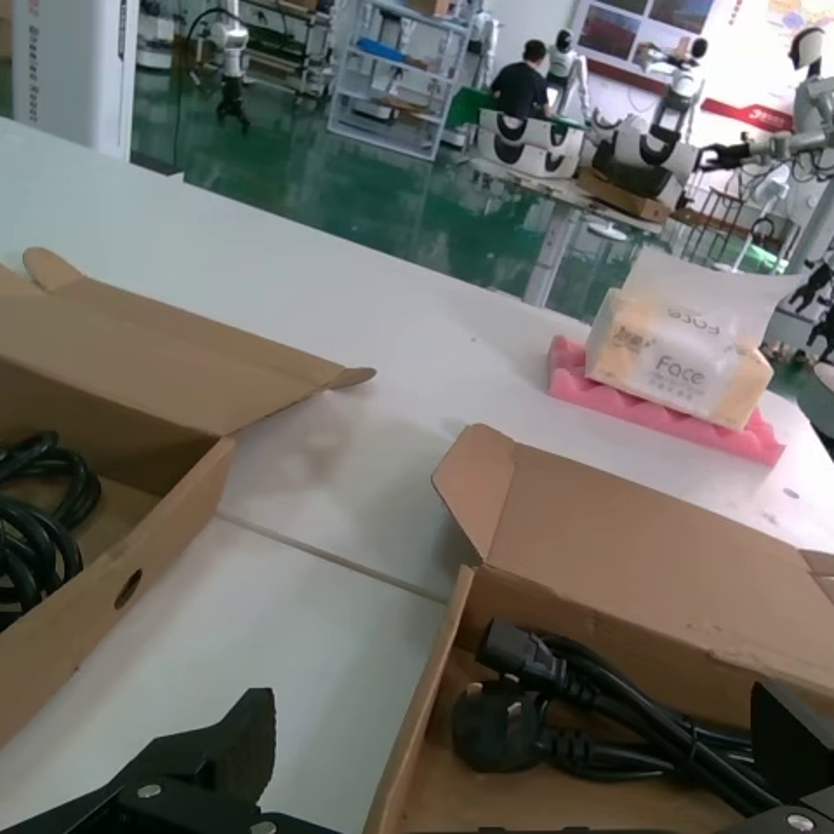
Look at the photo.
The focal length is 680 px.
A card covers exactly one half of the image, left or right. Which half must it be if the part of the box near (x=145, y=386) is showing?
Answer: Right
Which half of the photo could you skip when looking for the part of the box near (x=145, y=386), right or left?
Answer: Right
